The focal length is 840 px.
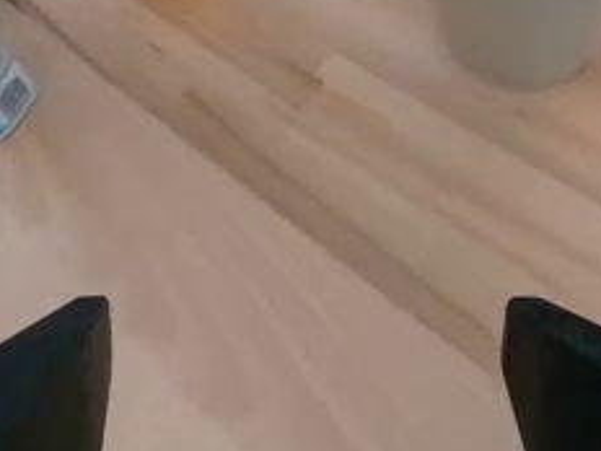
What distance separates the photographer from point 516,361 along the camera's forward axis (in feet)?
0.353

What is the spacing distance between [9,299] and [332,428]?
16.0 centimetres

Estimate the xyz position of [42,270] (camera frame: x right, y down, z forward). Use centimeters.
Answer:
(-11.7, 2.0, 37.4)

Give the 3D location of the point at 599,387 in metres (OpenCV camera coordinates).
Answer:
(0.030, 0.016, 0.087)

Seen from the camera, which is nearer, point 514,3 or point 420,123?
point 514,3

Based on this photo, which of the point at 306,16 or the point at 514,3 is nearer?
the point at 514,3

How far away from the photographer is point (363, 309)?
1.068 feet

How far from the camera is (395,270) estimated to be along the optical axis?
0.494 metres

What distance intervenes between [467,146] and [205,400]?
257 mm

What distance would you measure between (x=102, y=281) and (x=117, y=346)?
31 mm

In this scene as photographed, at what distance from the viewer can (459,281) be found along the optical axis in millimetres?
480

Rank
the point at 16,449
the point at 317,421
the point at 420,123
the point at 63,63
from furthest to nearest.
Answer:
the point at 420,123 → the point at 63,63 → the point at 317,421 → the point at 16,449

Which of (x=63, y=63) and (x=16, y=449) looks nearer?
(x=16, y=449)

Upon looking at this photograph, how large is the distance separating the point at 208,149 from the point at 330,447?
29.5 centimetres

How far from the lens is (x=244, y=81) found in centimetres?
58.0

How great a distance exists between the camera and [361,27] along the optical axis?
0.573 m

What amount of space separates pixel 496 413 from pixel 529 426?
203 millimetres

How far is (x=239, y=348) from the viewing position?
334mm

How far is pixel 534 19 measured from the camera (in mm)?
443

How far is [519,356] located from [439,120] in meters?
0.432

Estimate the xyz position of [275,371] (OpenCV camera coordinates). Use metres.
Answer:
(-0.010, 0.056, 0.325)

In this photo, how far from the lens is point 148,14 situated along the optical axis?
2.072 ft

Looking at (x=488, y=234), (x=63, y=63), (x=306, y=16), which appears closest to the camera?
(x=63, y=63)
